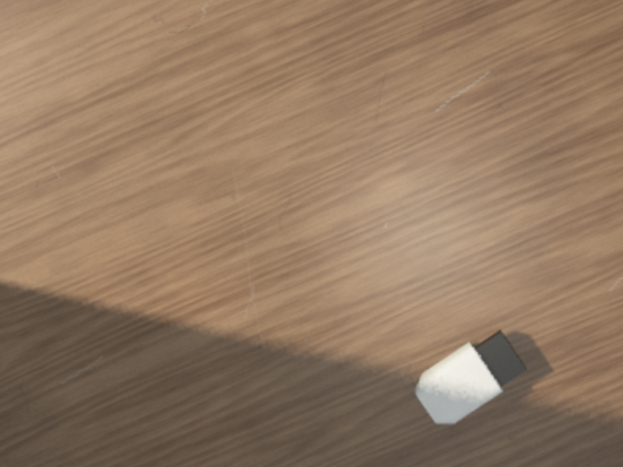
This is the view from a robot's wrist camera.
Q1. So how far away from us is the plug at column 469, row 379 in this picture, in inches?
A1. about 14.4 in

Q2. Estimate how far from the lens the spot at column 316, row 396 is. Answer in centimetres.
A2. about 38.7 cm

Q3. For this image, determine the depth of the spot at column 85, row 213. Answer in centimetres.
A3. about 39.2 cm

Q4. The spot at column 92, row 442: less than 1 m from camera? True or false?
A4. true

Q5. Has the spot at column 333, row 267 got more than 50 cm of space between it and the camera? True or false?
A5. false

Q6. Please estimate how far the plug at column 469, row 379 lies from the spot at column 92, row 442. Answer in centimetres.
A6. about 15.5 cm

